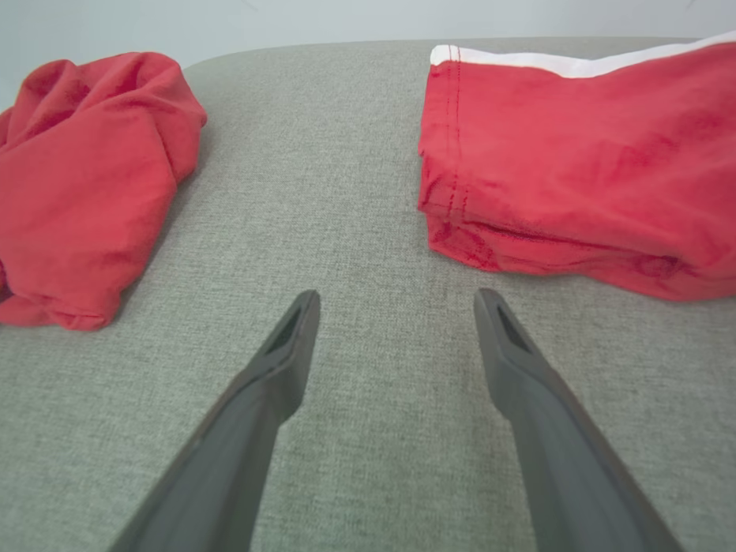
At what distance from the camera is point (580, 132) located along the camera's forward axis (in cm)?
17.3

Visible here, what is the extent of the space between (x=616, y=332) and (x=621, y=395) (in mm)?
23

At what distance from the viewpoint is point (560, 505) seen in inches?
2.28

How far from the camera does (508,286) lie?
0.15 metres

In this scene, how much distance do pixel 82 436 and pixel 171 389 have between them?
3.6 centimetres

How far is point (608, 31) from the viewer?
481 millimetres

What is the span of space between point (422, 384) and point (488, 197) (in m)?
0.07

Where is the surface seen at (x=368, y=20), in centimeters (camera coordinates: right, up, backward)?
(0.1, 35.8, -54.0)

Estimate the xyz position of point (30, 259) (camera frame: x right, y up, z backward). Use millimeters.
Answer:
(-136, 7, -158)

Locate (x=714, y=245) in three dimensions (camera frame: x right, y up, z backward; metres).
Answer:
(0.117, 0.011, -0.118)

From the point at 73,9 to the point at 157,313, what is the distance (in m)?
0.73

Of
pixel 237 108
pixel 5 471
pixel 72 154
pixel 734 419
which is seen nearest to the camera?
pixel 734 419

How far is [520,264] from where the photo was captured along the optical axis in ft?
0.45

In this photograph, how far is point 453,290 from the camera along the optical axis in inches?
5.87

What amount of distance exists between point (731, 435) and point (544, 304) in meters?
0.07

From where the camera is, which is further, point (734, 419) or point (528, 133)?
point (528, 133)

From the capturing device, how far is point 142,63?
0.24 m

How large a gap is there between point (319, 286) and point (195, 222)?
83mm

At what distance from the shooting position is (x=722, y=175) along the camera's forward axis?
0.13 metres

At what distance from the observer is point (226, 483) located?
61 mm

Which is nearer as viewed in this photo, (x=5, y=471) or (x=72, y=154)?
(x=5, y=471)

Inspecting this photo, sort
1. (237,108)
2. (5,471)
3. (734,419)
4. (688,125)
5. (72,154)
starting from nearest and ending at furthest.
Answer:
(734,419), (5,471), (688,125), (72,154), (237,108)

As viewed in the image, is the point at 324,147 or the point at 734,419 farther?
the point at 324,147
